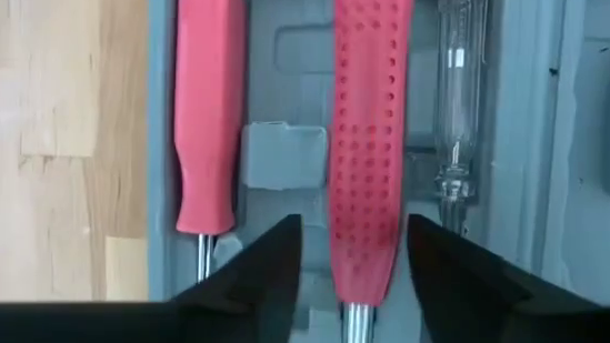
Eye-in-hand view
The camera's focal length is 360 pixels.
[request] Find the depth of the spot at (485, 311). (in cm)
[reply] Looks like 6.3 centimetres.
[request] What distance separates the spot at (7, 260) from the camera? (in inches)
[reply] Its depth is about 6.8 inches.
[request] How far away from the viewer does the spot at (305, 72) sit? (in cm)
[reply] It's about 13.2 centimetres away.
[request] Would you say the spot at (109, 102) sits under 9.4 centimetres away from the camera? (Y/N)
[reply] N
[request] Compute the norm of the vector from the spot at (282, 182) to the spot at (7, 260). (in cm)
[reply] I'd say 14.5 centimetres.
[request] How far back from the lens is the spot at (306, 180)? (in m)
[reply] It's roughly 0.125 metres from the lens.
